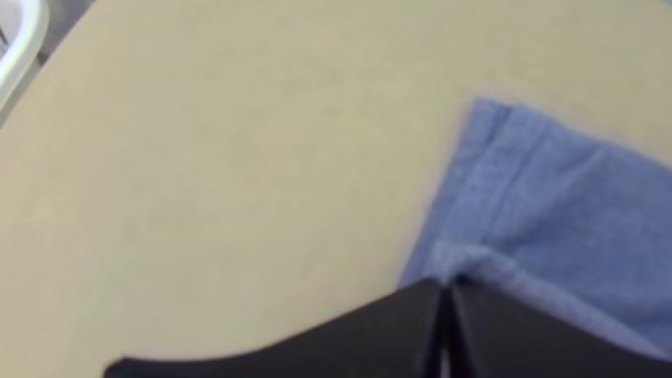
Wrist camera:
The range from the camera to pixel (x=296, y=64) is 11.3 in.
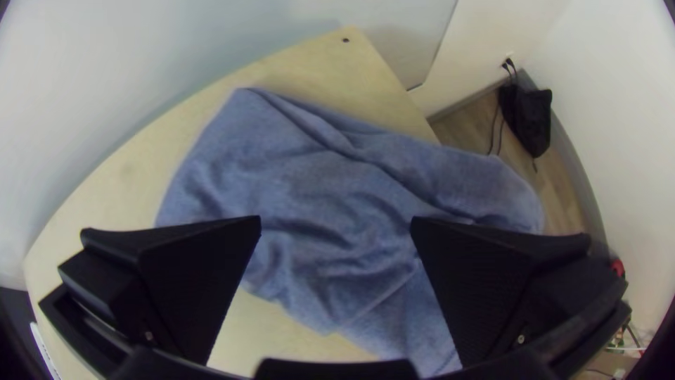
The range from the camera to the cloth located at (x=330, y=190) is 7.0 in.
